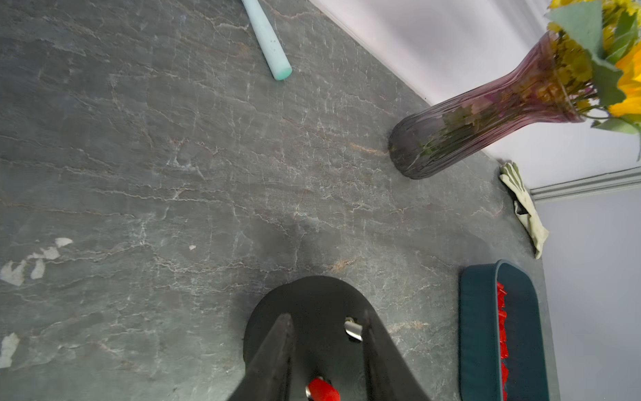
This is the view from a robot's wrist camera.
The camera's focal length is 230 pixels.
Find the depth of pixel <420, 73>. 18.8 in
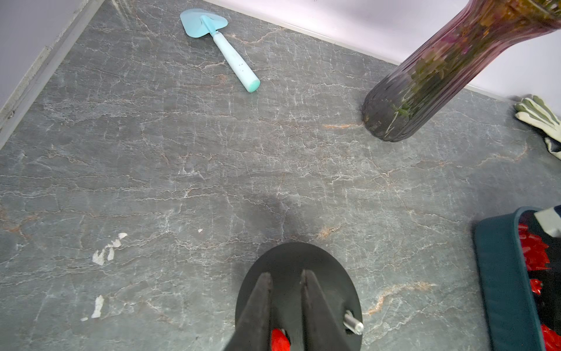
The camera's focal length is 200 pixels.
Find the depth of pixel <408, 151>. 14.4 in
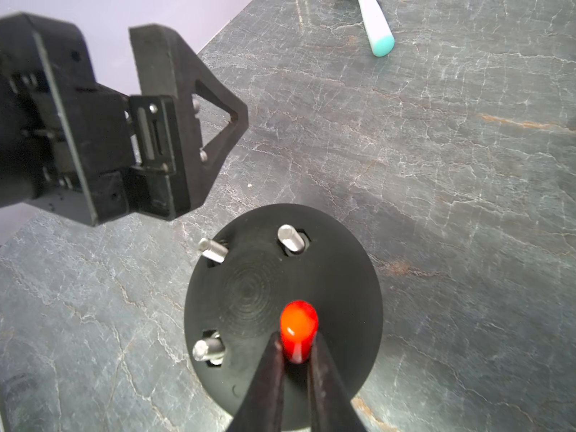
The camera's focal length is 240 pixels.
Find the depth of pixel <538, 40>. 9.3 in
